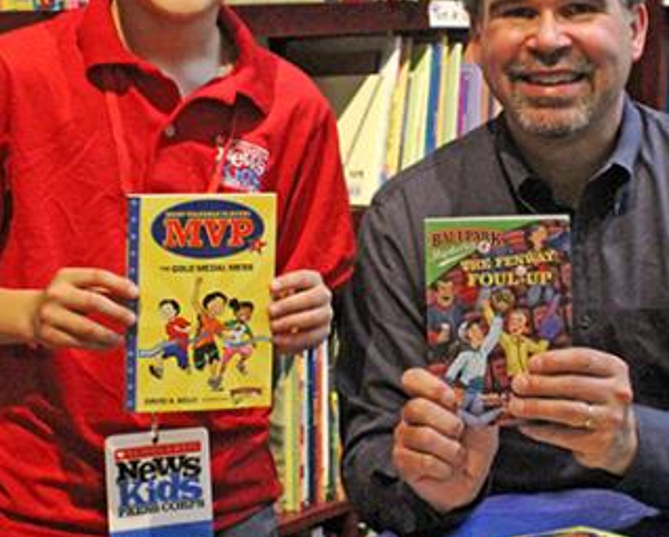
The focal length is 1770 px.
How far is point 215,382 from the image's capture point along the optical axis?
77.1 inches

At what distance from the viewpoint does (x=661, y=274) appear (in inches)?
86.7

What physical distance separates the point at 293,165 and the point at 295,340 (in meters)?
0.25

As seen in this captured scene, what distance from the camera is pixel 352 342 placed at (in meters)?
2.23

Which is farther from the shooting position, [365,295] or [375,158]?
[375,158]

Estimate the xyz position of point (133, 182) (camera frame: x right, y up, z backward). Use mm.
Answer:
(-230, 99, -2029)

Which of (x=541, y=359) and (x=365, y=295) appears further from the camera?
(x=365, y=295)

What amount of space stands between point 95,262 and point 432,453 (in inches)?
17.6

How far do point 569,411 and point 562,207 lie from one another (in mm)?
486

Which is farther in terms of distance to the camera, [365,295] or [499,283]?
[365,295]

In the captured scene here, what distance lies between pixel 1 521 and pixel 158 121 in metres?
0.49

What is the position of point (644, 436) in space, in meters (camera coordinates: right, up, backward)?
(0.35, -0.19, -1.97)

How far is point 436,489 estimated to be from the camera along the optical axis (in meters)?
1.93

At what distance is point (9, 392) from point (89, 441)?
112mm

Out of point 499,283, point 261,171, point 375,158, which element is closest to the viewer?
point 499,283

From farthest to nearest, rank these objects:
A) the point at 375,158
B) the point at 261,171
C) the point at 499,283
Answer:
the point at 375,158, the point at 261,171, the point at 499,283

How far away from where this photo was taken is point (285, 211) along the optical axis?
7.04 feet

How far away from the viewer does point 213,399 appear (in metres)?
1.97

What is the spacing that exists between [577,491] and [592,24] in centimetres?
59

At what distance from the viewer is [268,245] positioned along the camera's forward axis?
194 cm

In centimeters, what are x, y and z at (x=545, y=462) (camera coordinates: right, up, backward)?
(26, -24, -216)

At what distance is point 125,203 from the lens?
203cm

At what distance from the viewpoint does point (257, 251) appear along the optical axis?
1.94 m
